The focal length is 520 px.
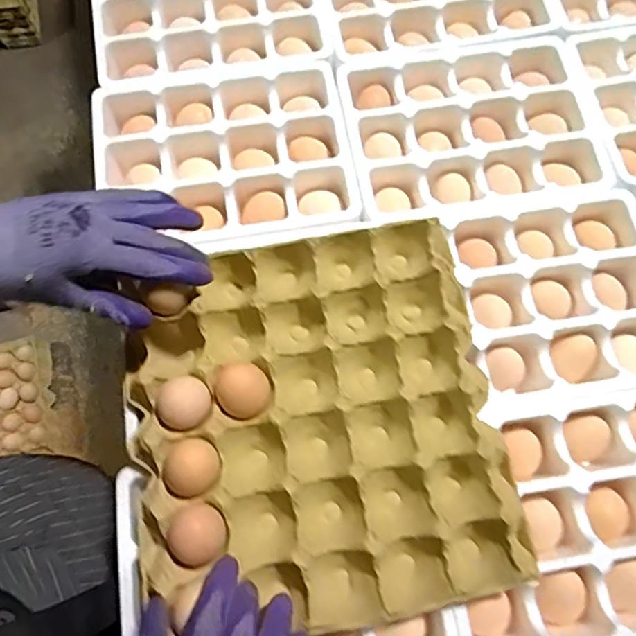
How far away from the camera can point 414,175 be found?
0.525 m

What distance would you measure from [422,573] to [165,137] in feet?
1.490

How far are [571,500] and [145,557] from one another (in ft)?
1.117

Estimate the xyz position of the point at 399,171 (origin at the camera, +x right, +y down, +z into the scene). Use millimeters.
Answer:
(81, -146, 522)

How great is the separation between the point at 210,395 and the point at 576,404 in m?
0.299

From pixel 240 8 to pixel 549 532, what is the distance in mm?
623

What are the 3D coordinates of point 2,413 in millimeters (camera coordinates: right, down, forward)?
(-733, 221, 1219)

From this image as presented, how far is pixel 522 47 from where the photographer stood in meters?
0.556

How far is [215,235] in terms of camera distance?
489 mm

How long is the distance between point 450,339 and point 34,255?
0.303 metres

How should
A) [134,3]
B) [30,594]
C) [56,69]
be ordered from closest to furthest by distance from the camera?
[30,594] → [134,3] → [56,69]

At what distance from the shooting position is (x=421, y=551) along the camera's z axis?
38.9cm

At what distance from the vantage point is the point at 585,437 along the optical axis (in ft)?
1.550

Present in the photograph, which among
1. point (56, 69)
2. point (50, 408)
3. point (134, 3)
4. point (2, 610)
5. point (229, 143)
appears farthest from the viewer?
point (56, 69)

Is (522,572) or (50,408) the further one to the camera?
(50,408)

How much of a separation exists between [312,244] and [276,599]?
267 millimetres

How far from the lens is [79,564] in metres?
0.495

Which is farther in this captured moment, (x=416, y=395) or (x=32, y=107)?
(x=32, y=107)

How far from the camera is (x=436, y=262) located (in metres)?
0.432

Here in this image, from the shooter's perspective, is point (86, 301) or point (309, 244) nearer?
point (86, 301)

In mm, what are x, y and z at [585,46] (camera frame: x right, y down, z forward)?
(289, -293, 567)

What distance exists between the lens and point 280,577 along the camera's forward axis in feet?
1.275

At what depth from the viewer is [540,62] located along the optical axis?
0.567 meters
